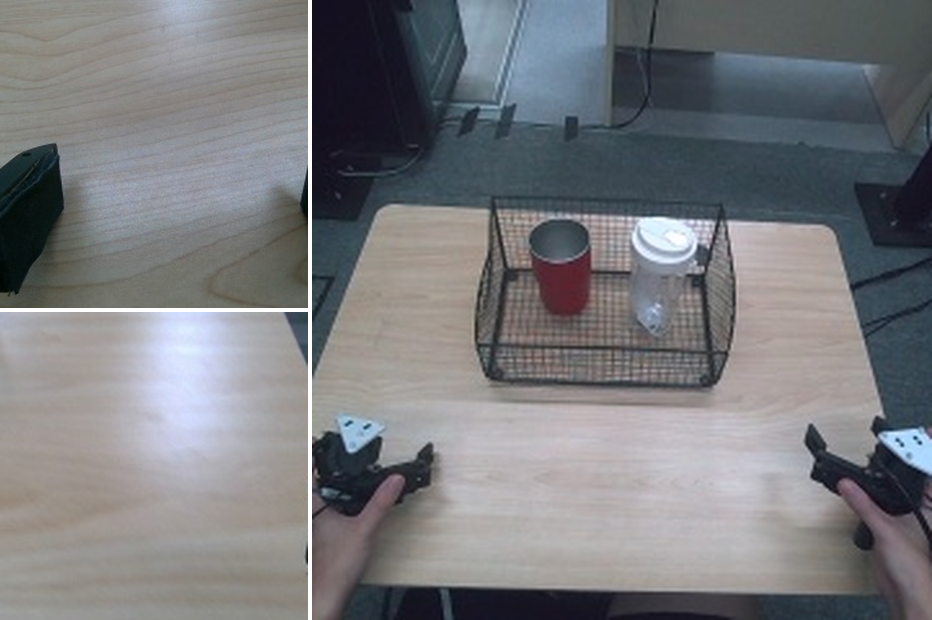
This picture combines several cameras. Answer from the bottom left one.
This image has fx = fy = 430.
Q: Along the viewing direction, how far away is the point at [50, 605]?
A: Approx. 16.5 cm
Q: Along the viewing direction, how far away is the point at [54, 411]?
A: Approx. 25.5 cm
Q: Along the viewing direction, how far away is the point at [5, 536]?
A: Approx. 18.7 cm
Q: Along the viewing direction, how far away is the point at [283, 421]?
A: Approx. 25.5 cm
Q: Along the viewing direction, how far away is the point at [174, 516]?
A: Approx. 20.1 cm
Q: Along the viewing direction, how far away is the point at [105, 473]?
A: Approx. 21.9 cm
